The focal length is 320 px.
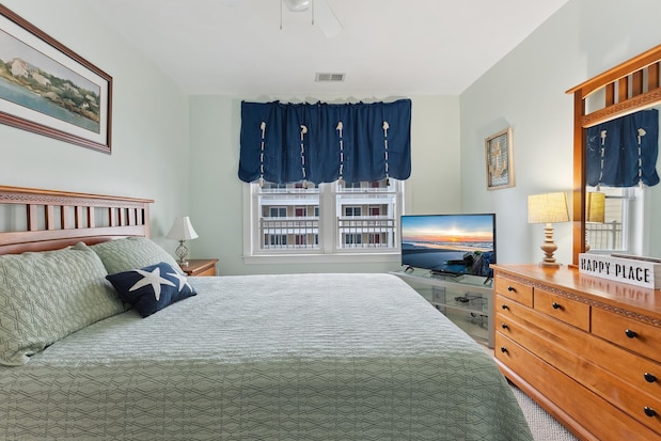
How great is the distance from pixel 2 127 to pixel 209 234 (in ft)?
7.35

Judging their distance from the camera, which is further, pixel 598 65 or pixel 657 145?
pixel 598 65

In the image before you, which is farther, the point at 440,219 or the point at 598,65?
the point at 440,219

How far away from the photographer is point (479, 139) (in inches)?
134

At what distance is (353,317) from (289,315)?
0.31 meters

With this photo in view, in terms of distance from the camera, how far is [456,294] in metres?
3.41

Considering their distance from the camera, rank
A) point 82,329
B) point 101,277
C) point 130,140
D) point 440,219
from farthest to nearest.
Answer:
point 440,219, point 130,140, point 101,277, point 82,329

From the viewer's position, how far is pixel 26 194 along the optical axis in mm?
1600

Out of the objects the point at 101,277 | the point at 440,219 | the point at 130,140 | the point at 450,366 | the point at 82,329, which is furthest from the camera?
the point at 440,219

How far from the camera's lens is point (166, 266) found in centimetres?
188

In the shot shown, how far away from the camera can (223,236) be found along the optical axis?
3.72 metres

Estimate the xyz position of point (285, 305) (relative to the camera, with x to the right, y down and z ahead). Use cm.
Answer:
(-24, 45, 169)

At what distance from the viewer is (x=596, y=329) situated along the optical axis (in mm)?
1471

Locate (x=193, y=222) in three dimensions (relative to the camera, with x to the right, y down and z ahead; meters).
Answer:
(-1.59, 0.02, 3.69)

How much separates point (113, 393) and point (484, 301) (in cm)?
292

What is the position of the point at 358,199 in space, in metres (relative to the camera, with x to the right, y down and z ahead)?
(0.34, -0.26, 3.92)

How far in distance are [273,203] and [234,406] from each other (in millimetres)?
3012

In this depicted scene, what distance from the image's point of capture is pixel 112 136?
2371 mm

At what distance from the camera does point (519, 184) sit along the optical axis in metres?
2.80

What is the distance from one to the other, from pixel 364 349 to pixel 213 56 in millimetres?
2828

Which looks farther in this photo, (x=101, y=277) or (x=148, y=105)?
(x=148, y=105)

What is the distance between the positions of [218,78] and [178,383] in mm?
3099

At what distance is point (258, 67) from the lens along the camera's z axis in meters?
3.07
